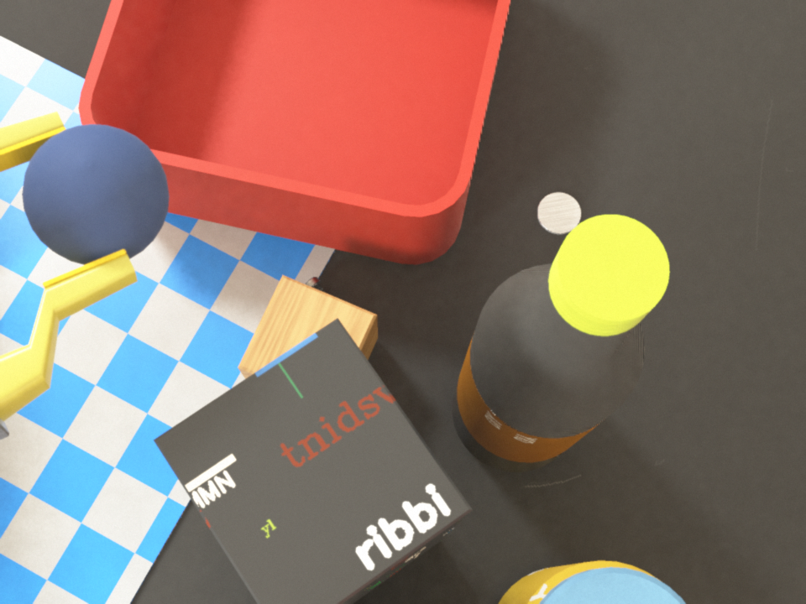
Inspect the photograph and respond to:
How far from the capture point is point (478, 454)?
0.490 metres

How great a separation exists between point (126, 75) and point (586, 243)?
0.986ft

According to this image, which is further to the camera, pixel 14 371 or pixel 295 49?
pixel 295 49

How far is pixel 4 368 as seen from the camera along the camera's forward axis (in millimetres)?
274

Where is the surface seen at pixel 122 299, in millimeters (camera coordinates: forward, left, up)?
(518, 136, 1)

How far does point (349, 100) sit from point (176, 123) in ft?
0.290

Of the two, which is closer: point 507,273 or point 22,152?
point 22,152

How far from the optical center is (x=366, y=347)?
0.484 meters

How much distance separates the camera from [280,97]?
544 mm

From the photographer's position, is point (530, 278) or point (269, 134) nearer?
point (530, 278)

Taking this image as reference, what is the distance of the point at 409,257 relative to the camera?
0.515m

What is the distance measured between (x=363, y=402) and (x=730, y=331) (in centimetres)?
26.8

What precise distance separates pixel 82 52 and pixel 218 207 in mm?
127

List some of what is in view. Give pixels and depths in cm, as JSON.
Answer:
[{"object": "coin", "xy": [558, 213], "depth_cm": 53.4}, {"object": "box", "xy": [313, 476], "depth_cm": 30.9}]

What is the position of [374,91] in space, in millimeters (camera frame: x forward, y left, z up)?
(546, 15, 108)

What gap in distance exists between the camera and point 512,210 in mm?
536

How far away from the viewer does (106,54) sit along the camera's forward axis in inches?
18.78

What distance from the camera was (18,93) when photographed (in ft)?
1.792
